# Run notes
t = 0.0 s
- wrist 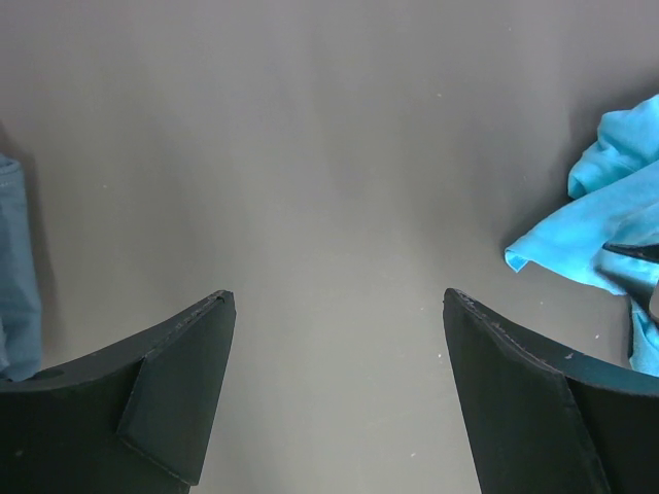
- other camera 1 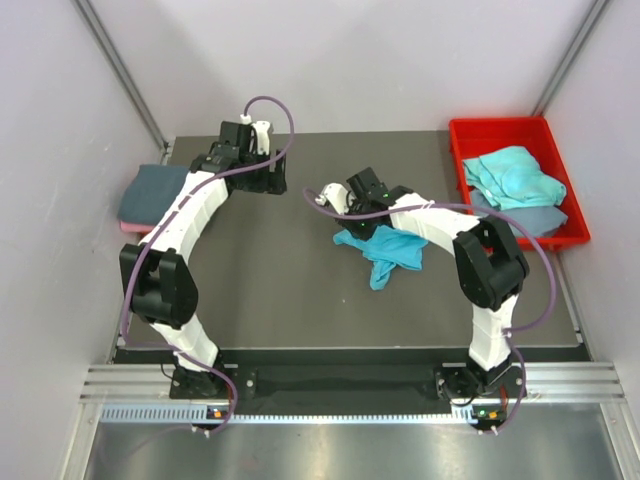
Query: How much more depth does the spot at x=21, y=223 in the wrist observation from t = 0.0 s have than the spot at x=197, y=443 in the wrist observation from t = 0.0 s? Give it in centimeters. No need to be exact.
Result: 15 cm
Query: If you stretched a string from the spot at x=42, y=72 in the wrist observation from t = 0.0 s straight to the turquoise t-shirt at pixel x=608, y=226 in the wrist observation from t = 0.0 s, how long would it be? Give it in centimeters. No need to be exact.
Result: 41 cm
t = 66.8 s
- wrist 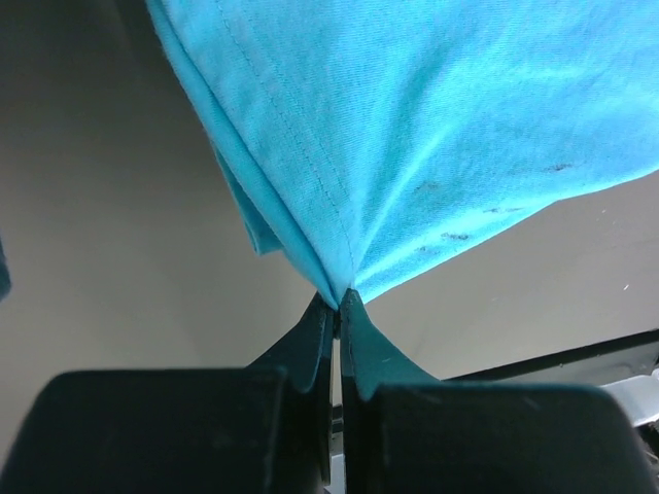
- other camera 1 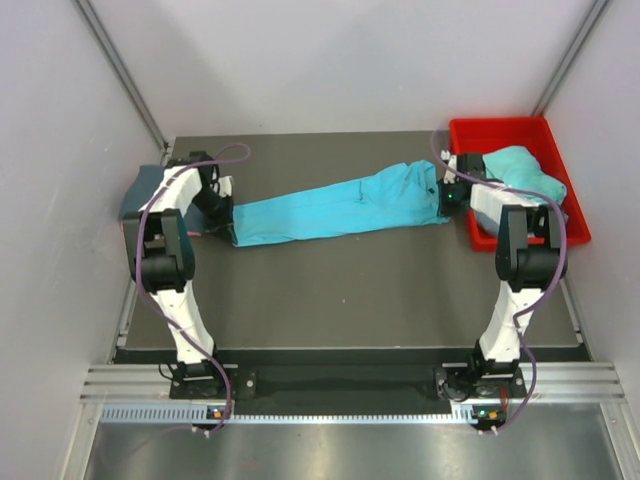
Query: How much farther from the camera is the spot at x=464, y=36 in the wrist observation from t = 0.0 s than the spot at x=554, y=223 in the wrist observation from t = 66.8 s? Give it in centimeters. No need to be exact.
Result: 6 cm
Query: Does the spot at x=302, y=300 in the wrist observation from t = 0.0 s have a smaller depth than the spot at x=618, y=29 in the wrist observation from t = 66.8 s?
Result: no
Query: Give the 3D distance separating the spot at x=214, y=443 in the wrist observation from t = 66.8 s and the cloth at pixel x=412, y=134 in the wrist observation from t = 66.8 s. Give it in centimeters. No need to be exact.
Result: 14 cm
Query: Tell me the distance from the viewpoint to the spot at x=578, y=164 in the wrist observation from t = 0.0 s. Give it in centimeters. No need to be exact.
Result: 32 cm
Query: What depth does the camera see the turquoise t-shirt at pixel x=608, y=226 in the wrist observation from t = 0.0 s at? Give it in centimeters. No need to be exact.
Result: 29 cm
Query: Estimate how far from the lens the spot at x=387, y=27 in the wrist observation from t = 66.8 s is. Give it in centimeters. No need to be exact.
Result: 13 cm
